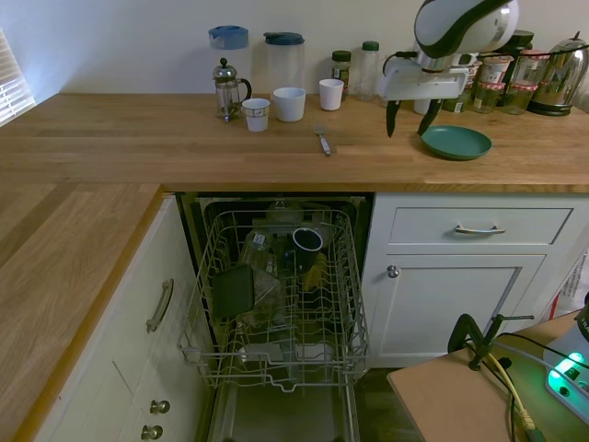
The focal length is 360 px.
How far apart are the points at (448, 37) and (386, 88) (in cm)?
19.5
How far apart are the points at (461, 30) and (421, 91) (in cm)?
23.0
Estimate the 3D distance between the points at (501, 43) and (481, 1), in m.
0.148
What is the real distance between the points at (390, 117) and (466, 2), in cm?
30.4
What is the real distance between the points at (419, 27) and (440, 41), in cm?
4.7
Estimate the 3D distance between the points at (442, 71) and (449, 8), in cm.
22.3
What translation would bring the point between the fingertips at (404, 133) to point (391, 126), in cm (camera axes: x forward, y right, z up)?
-3.9, -4.1, 0.8
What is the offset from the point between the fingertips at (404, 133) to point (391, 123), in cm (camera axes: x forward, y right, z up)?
-4.4, -4.3, 1.3
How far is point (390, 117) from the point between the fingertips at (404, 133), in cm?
7.7
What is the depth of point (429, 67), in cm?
72.7
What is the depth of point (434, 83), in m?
0.780
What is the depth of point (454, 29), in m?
0.559
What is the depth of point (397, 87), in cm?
76.3
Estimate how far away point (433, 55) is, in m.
0.610
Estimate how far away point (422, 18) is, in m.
0.589
